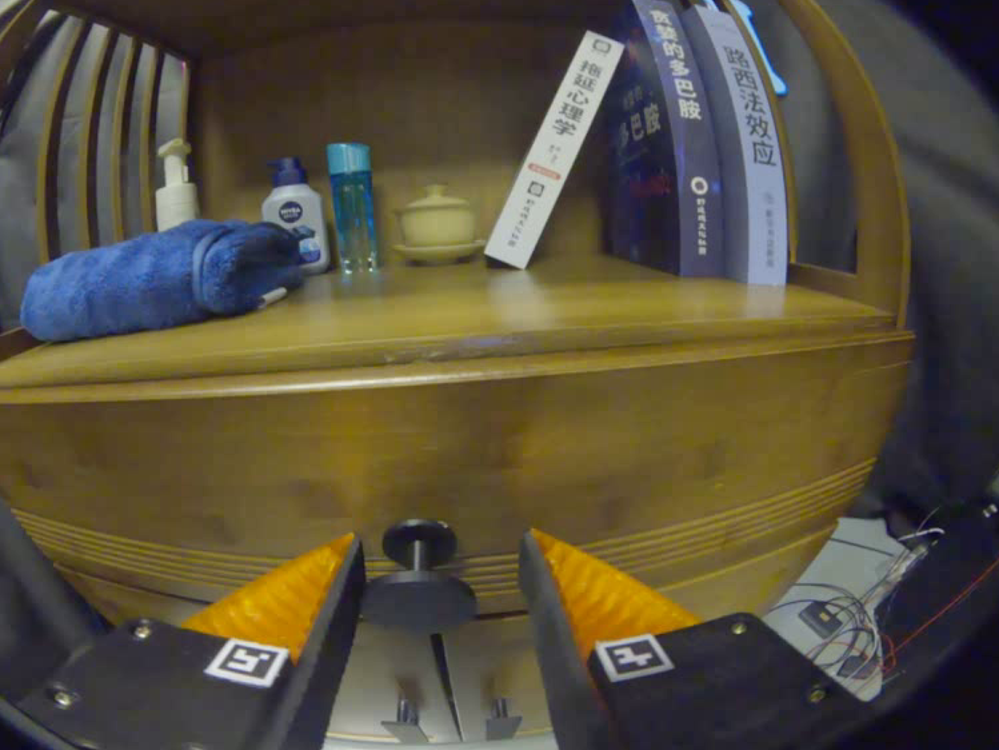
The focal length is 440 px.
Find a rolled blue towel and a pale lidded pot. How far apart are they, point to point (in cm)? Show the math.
Rolled blue towel: pixel (158, 278), depth ~ 18.2 cm
Pale lidded pot: pixel (438, 223), depth ~ 35.5 cm
Gap in the image plane ~ 16.7 cm
Depth gap = 35.5 - 18.2 = 17.3 cm
Total distance = sqrt(gap in the image plane**2 + depth gap**2) = sqrt(16.7**2 + 17.3**2) = 24.0 cm
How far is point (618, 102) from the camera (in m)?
0.290
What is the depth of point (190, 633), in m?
0.063
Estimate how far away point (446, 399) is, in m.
0.130
